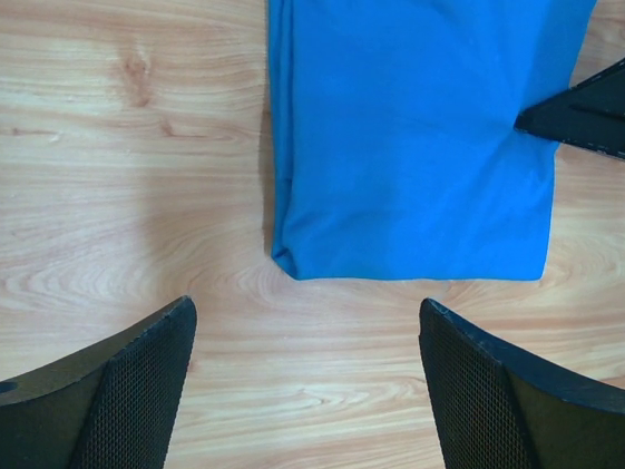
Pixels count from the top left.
- From where the camera sits, does the point at (49, 173) lie nearer than the point at (559, 203)?
= yes
- Which object, the point at (94, 421) or the point at (374, 17), has more distance to the camera?
= point at (374, 17)
- Is the distance from the camera to the point at (157, 320) smaller than the distance from the camera to the point at (142, 231)?
= yes
- Depth estimate for the point at (618, 124), please. Give it in centimeters. Roughly is fine.
= 27
- What's the 3D distance the point at (49, 173) to the point at (157, 320) in centimeters? Roughly is fine.
= 16
